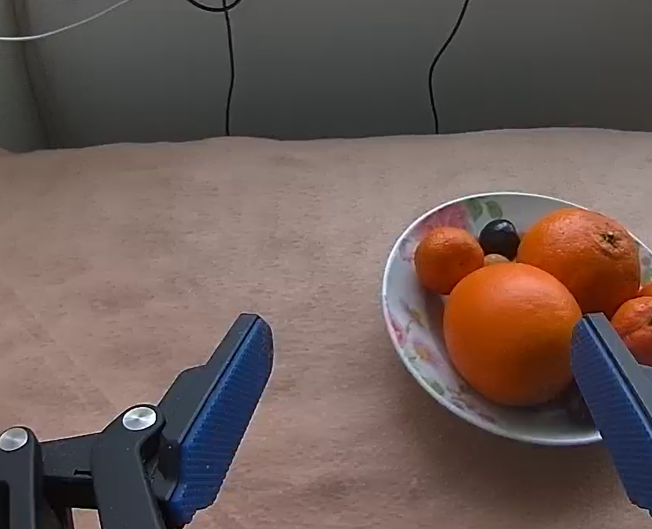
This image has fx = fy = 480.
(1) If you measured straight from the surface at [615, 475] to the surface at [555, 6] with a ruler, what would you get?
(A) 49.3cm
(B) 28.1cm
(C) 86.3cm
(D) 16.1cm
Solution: A
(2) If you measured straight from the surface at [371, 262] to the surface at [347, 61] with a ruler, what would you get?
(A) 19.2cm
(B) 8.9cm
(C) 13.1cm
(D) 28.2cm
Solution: D
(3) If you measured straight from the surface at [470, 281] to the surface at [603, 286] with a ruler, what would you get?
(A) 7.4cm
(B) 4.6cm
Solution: A
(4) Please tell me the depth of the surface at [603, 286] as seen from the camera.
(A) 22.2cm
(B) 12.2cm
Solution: A
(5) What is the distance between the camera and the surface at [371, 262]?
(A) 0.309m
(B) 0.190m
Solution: A
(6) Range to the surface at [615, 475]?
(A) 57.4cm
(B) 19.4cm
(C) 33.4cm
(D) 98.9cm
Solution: B
